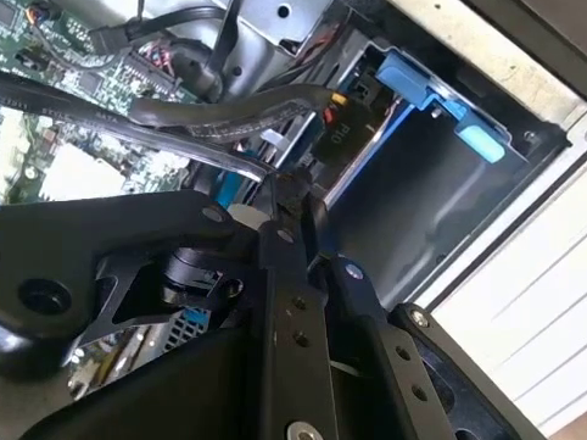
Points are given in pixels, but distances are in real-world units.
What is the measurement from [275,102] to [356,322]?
0.268 ft

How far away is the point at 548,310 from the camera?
14.83 inches

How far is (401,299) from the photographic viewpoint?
0.19 meters

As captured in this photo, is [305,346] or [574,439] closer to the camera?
[305,346]

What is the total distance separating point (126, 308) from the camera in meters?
0.10

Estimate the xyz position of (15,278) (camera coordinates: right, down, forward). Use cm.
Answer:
(-4.1, 0.9, 6.8)

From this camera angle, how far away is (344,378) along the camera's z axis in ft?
0.29

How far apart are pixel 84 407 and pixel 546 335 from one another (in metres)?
0.41

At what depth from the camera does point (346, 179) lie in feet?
0.58

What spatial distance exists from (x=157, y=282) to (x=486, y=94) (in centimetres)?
11.2

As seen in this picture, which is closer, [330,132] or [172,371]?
[172,371]

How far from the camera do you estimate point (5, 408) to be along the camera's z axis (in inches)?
2.44

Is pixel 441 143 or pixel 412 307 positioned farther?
pixel 441 143

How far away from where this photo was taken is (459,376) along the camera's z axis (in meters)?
0.10

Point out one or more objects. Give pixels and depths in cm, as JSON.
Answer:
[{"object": "black connector", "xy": [344, 123], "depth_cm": 15.6}]

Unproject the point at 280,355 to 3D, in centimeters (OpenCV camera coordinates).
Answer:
(-0.2, 2.2, 7.7)

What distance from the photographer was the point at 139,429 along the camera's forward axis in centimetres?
6.3
